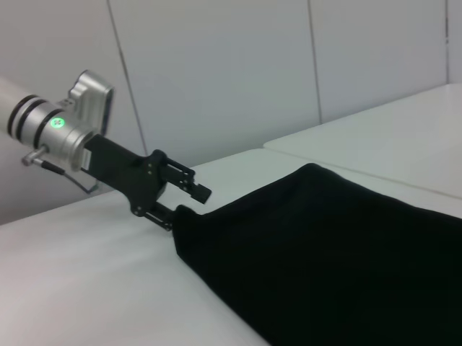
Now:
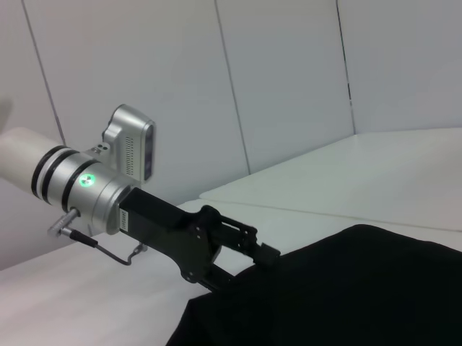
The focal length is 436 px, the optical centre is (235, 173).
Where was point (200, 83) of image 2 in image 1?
[273, 19]
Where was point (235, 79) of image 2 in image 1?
[313, 15]
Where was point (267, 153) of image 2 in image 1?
[342, 101]
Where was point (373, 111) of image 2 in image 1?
out of view
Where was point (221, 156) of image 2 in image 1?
[291, 103]
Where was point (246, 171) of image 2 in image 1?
[317, 120]
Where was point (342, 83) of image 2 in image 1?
[439, 22]
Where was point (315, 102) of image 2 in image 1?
[405, 44]
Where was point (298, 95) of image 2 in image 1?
[385, 35]
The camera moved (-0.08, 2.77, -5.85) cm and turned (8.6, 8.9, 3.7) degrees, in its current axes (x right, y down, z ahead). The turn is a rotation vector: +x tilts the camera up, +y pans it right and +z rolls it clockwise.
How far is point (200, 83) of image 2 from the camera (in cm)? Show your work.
Match in image 1: (273, 19)
Lens distortion: small
Without the rotation = (273, 19) rotated by (-8.6, -8.9, -3.7) degrees = (197, 90)
Disparity in y = 90 - 83 = 7 px, too small to triangulate
Depth by eye ≈ 96.2 cm
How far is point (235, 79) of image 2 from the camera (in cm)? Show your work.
Match in image 1: (313, 15)
Lens distortion: small
Without the rotation = (313, 15) rotated by (-8.6, -8.9, -3.7) degrees = (235, 85)
Disparity in y = 85 - 79 = 6 px, too small to triangulate
Depth by eye ≈ 101.0 cm
